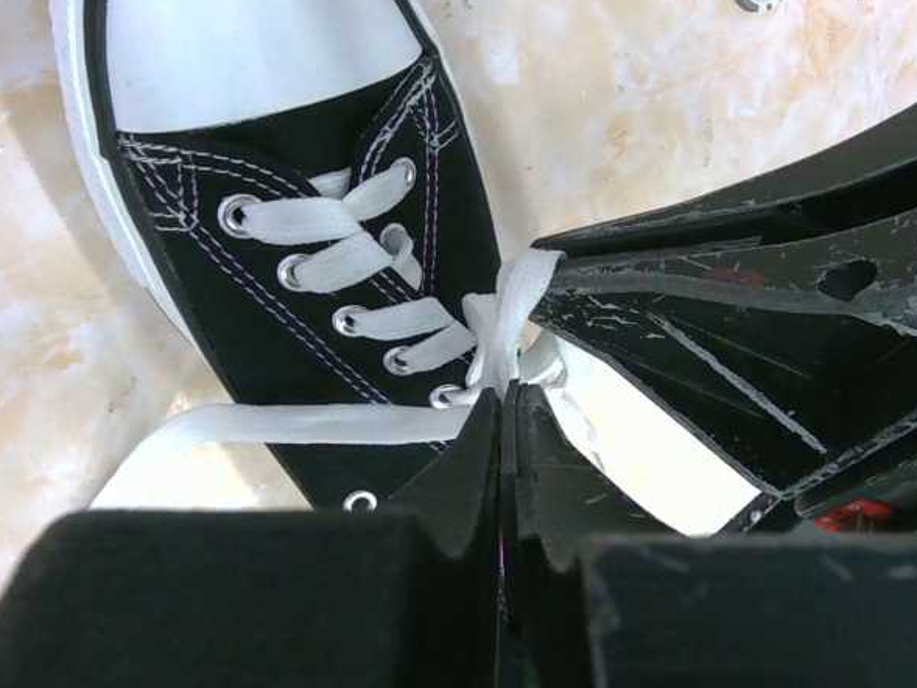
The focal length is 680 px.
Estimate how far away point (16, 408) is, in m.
0.156
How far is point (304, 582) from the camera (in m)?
0.032
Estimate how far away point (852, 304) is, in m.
0.107
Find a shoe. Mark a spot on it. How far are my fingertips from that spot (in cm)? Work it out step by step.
Where the fingertips would meet: at (513, 401), depth ≈ 14.9 cm
Shoe: at (267, 120), depth ≈ 13.7 cm
Ahead = object depth − fingertip depth = 13.7 − 14.9 = -1.2 cm
Right of the fingertips ≈ -5.0 cm
Down from the fingertips ≈ -5.9 cm
Straight-line distance = √(ahead² + right² + down²) = √((-1.2)² + (-5.0)² + (-5.9)²) = 7.8 cm
